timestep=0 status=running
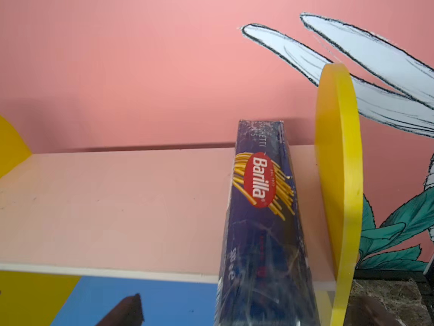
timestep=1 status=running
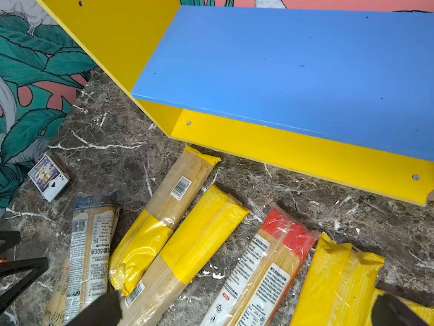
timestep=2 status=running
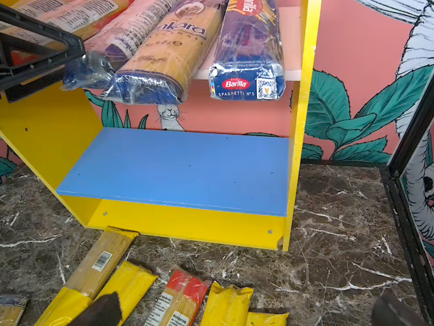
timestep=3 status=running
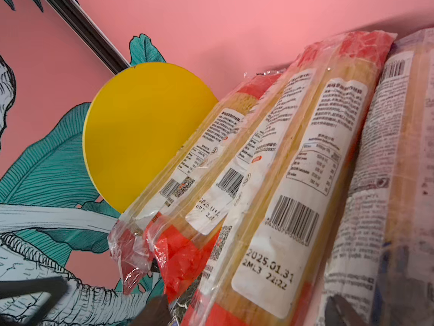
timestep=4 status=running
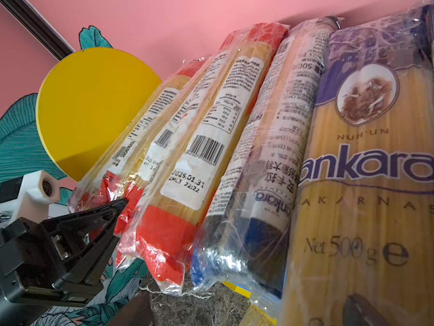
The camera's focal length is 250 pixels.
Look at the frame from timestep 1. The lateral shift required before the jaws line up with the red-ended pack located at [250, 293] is 0.7 centimeters to the right.
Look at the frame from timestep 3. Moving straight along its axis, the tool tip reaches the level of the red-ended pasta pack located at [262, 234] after 5.4 centimeters.
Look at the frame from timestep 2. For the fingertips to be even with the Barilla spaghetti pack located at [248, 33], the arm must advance 22.0 centimeters.
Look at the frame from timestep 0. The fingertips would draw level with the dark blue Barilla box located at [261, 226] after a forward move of 10.1 centimeters.
